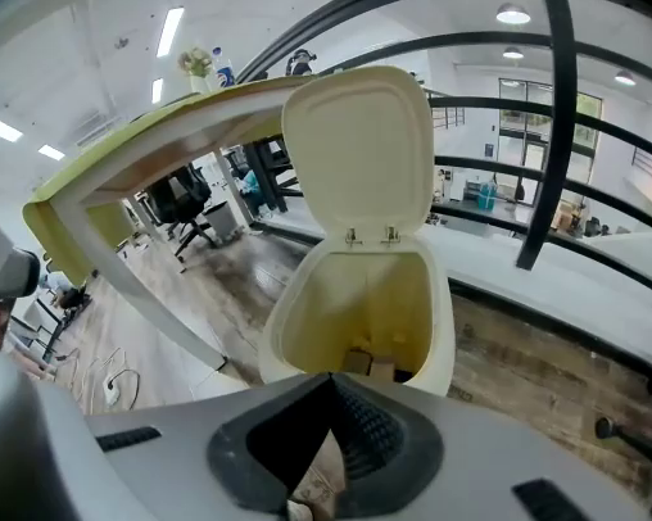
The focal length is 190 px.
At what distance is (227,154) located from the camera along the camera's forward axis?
5.107 ft

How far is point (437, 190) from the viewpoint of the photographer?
410.1cm

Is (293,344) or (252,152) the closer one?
(293,344)

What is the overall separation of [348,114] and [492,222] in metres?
0.604

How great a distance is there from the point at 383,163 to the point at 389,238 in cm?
11.7

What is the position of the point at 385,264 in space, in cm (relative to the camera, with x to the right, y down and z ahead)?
(10.4, 0.7, 33.0)

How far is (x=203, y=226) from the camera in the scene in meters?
1.708

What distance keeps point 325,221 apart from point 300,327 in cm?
18.0

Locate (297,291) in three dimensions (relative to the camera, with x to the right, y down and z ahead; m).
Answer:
(-0.043, 0.047, 0.283)

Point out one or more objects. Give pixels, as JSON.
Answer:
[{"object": "bin", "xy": [428, 327]}]

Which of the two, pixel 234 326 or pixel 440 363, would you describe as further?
pixel 234 326

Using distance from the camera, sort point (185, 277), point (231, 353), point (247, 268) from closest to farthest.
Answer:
point (231, 353)
point (247, 268)
point (185, 277)

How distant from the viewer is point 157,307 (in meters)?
0.432

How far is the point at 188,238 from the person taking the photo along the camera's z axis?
1.597 meters

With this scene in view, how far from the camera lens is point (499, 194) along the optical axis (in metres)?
4.728

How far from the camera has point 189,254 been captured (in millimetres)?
1651

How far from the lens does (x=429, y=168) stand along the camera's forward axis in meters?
0.212

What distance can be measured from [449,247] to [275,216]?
1175 millimetres
